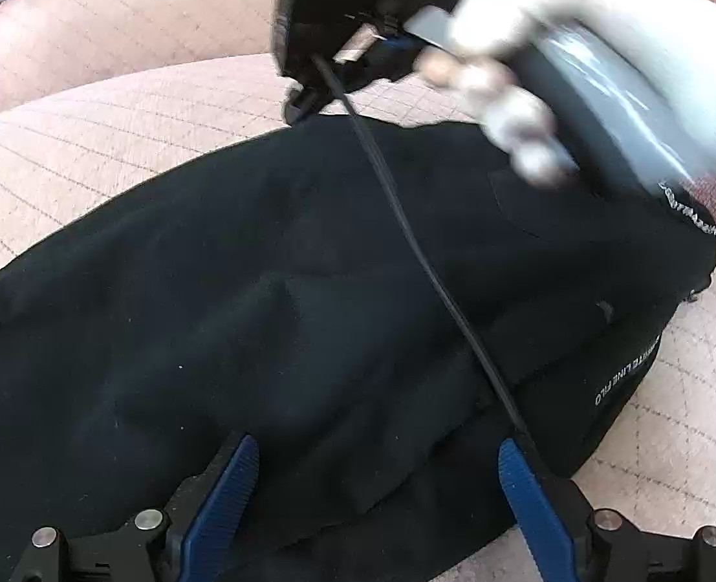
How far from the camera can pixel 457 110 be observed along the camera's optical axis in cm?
37.6

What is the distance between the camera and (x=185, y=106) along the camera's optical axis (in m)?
0.32

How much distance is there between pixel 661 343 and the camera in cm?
18.4

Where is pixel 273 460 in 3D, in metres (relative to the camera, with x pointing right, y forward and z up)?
(-0.026, 0.112, -0.051)

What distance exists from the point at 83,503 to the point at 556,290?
0.647 ft

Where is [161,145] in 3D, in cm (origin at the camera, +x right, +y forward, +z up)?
(-15.0, 26.5, 11.4)

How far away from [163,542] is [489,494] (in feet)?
0.32

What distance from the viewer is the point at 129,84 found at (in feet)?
1.20

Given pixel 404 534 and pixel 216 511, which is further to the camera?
pixel 404 534

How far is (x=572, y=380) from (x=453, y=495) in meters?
0.07

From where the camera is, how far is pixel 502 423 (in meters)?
0.13

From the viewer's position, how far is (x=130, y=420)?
0.11 metres

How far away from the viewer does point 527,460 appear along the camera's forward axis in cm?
8.9

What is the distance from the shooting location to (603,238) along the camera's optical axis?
16.8cm

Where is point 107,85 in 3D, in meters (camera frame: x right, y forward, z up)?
(-0.308, 0.371, 0.260)

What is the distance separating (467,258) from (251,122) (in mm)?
232

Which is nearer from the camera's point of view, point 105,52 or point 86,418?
point 86,418

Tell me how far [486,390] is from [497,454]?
0.02 meters

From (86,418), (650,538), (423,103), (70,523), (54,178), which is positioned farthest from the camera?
(423,103)

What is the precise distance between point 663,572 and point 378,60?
0.726 feet

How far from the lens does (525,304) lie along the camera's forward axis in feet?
0.50

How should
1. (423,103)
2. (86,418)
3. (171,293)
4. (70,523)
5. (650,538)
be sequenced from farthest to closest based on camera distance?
(423,103)
(171,293)
(86,418)
(70,523)
(650,538)

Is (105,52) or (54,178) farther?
(105,52)
